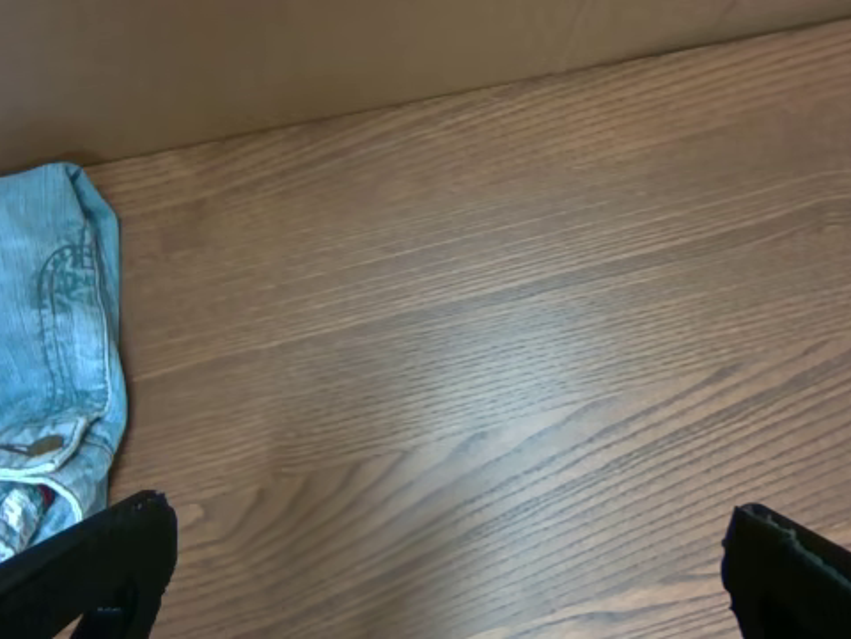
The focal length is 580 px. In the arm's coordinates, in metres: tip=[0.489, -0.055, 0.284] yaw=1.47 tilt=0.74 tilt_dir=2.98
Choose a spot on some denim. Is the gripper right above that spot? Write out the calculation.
Denim: at (4, 384)
Spot straight below the gripper: (425, 497)
Error right in the picture ≈ -0.251 m
Error up in the picture ≈ 0.062 m
Picture right, in the arm's axes = (cos(yaw), sin(yaw)) = (cos(1.47), sin(1.47)) = (0.101, 0.995)
Picture up, in the arm's axes = (-sin(yaw), cos(yaw)) = (-0.995, 0.101)
Move = error right · picture right + error up · picture up = -0.251 · (0.101, 0.995) + 0.062 · (-0.995, 0.101) = (-0.087, -0.243) m
Target = tip + move = (0.489, -0.055) + (-0.087, -0.243) = (0.402, -0.298) m
Distance to move = √((-0.087)² + (-0.243)²) = 0.258 m
Lined up (within 0.02 m)? 0.258 ≥ 0.02, so no
